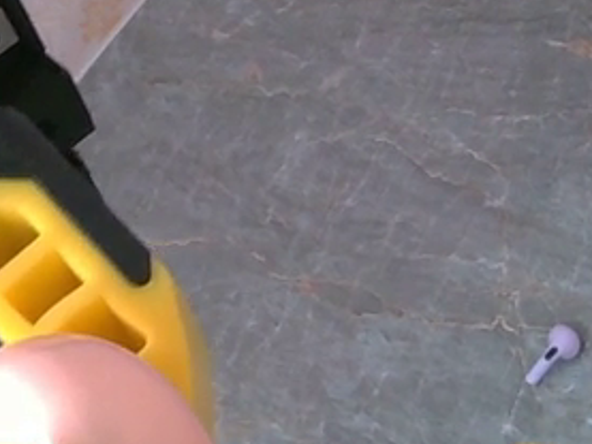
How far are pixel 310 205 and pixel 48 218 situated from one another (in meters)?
0.399

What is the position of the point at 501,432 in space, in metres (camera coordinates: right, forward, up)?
(0.098, 0.410, -0.100)

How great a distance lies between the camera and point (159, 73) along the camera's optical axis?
0.668m

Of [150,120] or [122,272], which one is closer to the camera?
[122,272]

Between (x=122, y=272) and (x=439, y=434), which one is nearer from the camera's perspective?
(x=122, y=272)

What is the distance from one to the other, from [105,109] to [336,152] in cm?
24.3

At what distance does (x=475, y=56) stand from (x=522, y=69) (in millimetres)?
33

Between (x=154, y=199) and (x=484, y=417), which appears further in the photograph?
(x=154, y=199)

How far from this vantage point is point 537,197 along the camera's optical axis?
17.65 inches

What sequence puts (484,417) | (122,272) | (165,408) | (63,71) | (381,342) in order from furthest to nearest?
(381,342), (484,417), (63,71), (122,272), (165,408)

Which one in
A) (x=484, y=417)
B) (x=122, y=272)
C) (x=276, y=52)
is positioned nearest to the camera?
(x=122, y=272)

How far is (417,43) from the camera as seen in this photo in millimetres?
534

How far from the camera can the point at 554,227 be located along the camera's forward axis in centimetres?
43.6

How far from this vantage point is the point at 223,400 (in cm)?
50.4

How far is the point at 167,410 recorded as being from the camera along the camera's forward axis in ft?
0.336

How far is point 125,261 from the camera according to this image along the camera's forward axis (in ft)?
0.431

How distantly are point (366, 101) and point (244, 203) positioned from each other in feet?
0.346

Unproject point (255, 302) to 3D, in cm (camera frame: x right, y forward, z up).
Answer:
(-2.5, 52.1, -4.9)

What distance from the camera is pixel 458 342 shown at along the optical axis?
44.0cm

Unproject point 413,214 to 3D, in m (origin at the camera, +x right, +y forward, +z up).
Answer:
(0.067, 0.485, 0.005)

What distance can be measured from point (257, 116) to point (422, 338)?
8.41 inches

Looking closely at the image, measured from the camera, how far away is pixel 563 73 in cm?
46.9

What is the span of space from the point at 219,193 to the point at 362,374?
0.584 feet
